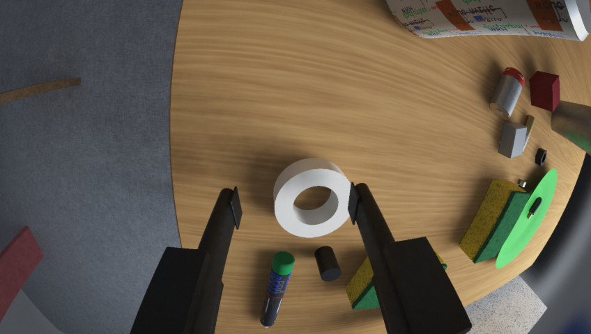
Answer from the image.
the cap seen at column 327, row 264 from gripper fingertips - 3 in
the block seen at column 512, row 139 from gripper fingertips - 10 in
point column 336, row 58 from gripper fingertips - 4 in
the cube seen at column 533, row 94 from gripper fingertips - 13 in
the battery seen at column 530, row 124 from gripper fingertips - 12 in
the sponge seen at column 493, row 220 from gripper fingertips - 10 in
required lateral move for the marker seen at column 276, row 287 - Left
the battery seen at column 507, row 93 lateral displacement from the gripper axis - Right 8 in
